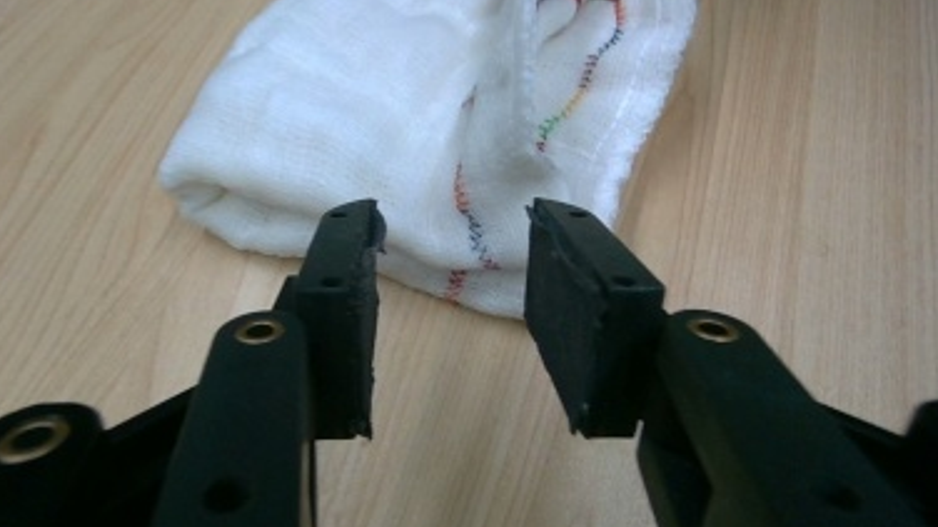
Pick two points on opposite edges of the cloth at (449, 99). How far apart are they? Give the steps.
Actual size ≈ 12.8 cm
Edge pixels: (236, 45), (637, 148)
Apparent size = √((637 − 236)² + (148 − 45)²) = 414 px
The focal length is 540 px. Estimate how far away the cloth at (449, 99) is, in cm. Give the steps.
Depth = focal length × actual size / apparent size = 540 × 12.8 / 414 = 16.7 cm
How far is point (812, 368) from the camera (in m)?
0.140
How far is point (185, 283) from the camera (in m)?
0.174
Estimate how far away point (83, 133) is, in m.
0.212
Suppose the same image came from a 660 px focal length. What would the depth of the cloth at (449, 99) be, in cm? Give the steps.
Depth = focal length × actual size / apparent size = 660 × 12.8 / 414 = 20.4 cm
